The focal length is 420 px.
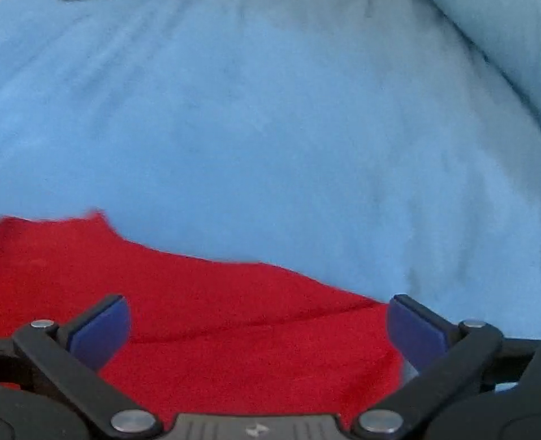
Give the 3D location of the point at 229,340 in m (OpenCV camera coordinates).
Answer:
(-0.023, 0.068, 0.231)

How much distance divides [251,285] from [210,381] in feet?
0.218

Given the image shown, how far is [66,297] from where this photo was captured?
250mm

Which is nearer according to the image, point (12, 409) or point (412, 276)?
point (12, 409)

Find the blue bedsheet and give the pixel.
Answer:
(250, 106)

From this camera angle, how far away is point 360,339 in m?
0.229

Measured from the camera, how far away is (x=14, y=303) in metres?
0.243

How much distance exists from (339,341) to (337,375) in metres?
0.020

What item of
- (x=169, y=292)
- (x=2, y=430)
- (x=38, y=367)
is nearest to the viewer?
(x=2, y=430)

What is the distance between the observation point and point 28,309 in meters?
0.241

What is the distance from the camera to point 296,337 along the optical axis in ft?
0.757

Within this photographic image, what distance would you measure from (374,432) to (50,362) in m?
0.062

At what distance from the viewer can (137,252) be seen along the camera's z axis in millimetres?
277

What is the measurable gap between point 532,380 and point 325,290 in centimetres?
18.7

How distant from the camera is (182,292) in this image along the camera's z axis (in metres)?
0.253

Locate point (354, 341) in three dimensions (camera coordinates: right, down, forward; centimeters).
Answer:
(4.8, 6.9, 22.9)

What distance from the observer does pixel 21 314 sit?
9.35 inches

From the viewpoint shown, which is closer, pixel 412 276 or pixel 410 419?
pixel 410 419
